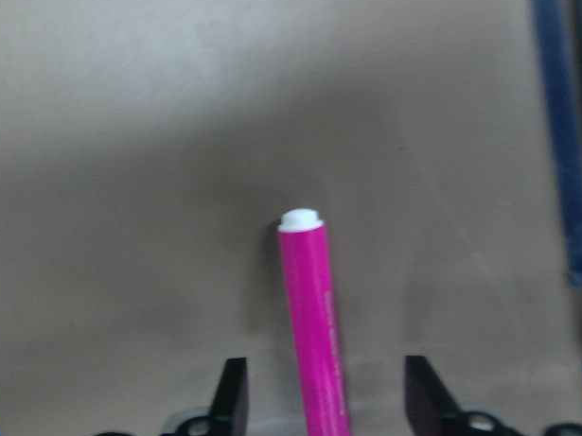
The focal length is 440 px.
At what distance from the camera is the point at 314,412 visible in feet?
0.545

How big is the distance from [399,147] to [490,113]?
0.036 meters

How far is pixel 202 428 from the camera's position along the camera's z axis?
108 mm

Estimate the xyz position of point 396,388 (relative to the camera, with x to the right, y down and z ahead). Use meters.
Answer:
(0.044, 0.070, 0.180)

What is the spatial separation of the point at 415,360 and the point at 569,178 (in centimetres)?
9.0

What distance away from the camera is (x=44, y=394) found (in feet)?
0.607

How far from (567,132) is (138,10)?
16.6 centimetres

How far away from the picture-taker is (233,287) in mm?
177

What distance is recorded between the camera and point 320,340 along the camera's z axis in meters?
0.161

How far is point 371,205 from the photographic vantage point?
171 millimetres

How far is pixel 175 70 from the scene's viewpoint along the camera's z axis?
167 mm

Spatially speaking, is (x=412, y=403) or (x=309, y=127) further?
(x=309, y=127)

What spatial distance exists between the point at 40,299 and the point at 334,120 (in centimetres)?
14.0

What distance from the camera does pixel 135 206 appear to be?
0.570 feet

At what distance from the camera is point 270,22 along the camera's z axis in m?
0.164

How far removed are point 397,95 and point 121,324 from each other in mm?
143

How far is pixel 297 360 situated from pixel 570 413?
114mm

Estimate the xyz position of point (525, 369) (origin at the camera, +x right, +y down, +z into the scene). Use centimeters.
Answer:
(9.5, 6.2, 17.7)

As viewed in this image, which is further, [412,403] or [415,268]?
[415,268]

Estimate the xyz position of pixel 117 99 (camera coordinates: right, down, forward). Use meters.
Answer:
(-0.067, -0.046, 0.169)
